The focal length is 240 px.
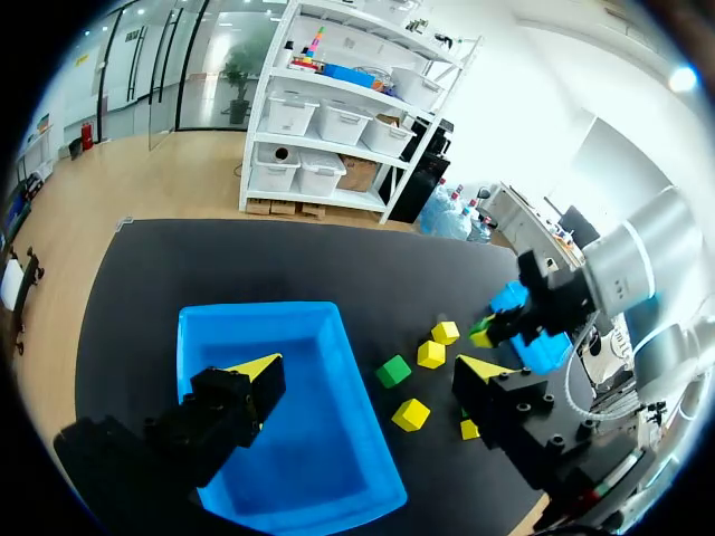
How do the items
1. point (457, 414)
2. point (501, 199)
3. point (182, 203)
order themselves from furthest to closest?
1. point (501, 199)
2. point (182, 203)
3. point (457, 414)

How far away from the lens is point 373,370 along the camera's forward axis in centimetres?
29.3

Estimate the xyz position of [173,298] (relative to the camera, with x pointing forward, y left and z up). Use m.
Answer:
(0.232, 0.258, -0.034)

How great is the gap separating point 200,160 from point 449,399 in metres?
2.430

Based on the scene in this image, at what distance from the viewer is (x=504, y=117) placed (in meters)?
1.964

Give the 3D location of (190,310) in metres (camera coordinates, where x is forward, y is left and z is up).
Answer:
(0.178, 0.172, -0.037)

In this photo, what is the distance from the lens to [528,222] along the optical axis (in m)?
2.645

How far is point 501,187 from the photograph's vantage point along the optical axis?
2609mm

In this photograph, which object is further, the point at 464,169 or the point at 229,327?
the point at 464,169

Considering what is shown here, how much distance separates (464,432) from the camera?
10.22 inches

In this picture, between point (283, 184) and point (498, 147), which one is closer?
point (283, 184)

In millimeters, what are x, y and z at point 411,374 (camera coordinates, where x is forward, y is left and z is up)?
(309, -62, -145)

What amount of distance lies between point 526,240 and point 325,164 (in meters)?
2.807

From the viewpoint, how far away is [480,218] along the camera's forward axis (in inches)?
73.62

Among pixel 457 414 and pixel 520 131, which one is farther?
pixel 520 131

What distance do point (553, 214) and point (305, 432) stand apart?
395.5 cm

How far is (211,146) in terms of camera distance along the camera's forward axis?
5.844 ft

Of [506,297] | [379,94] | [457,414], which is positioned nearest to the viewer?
[457,414]

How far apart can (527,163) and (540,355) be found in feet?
10.908

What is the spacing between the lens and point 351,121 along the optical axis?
1.181 m

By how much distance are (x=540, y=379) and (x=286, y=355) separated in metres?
0.259

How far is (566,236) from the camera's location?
6.144 ft

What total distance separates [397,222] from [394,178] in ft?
1.420
